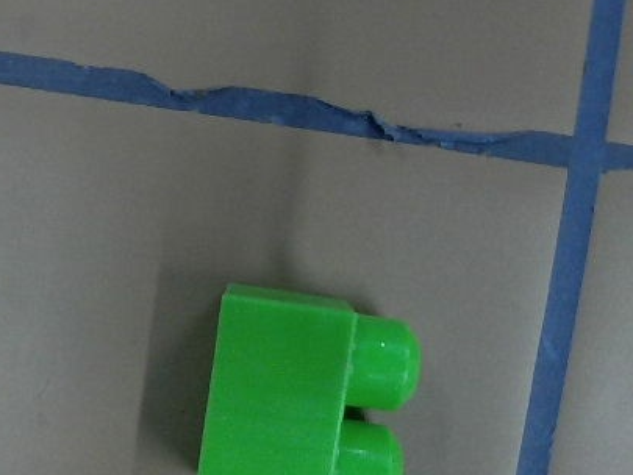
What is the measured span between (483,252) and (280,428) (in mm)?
86

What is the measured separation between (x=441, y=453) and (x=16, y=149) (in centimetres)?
16.5

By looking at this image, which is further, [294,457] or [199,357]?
[199,357]

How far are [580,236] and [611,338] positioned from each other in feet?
0.11

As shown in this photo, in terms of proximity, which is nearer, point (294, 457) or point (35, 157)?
point (294, 457)

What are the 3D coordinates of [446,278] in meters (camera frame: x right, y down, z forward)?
(0.041, 0.013, 0.232)

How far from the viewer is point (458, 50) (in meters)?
0.23

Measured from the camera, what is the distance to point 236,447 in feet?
0.65

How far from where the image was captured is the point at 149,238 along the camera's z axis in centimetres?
22.6

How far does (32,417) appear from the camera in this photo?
0.23 m

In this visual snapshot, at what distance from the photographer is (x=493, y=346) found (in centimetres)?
23.4

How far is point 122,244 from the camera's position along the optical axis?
0.23 m

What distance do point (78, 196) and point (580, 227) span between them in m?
0.16

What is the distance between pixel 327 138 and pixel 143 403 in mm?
103

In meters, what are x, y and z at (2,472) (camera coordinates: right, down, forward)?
(-0.101, 0.076, 0.226)

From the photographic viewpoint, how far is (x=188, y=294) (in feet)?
0.75

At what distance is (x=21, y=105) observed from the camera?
222mm

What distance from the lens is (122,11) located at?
0.22 metres

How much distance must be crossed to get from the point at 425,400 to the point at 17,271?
0.14 m

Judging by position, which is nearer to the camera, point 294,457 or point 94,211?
point 294,457

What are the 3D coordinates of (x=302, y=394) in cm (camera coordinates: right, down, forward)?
(-0.4, 4.3, 19.8)
